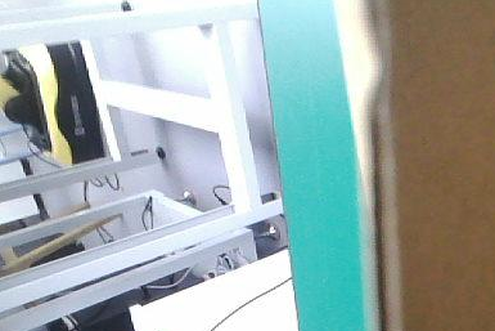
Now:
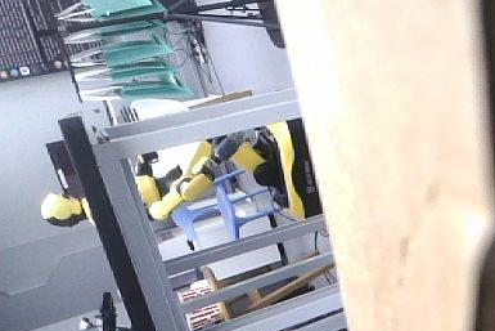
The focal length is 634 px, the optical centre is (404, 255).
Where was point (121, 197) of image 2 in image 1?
out of view
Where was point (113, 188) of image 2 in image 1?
out of view
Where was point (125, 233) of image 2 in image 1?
out of view
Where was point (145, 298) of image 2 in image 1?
out of view
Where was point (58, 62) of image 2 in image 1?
out of view
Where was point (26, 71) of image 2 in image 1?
out of view
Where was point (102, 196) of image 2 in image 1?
out of view
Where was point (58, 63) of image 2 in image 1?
out of view
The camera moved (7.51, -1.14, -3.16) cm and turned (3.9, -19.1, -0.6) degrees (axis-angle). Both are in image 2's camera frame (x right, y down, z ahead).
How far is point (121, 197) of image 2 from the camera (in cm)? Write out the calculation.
Same point in image 1: out of view, so can't triangulate
Depth ≈ 104.5 cm
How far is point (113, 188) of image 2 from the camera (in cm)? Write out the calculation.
Same point in image 1: out of view, so can't triangulate
Depth ≈ 103.8 cm
